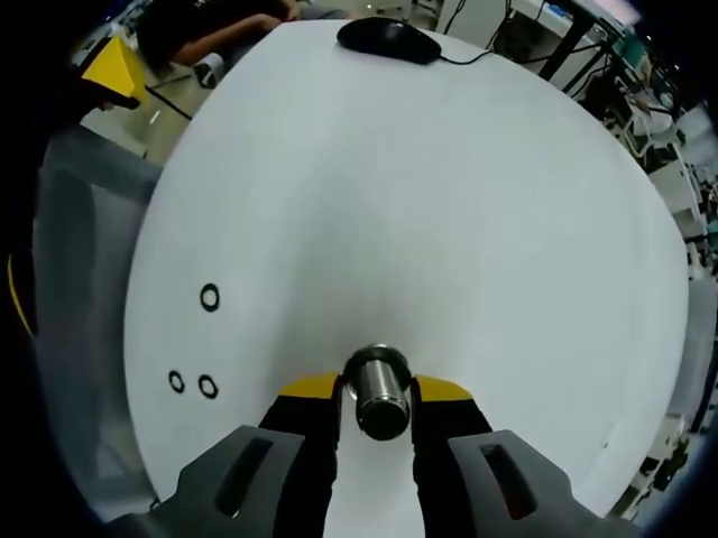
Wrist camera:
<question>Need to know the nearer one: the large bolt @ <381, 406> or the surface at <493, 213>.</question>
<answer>The large bolt @ <381, 406></answer>
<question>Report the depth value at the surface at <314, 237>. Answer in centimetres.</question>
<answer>14.3 centimetres</answer>
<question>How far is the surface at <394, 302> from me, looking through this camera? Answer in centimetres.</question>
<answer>14.0 centimetres</answer>
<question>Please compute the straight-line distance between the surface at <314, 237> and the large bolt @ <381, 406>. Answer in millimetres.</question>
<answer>105 millimetres</answer>
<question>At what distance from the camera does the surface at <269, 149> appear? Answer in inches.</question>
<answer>5.9 inches</answer>
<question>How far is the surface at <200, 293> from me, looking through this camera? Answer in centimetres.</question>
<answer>13.7 centimetres</answer>
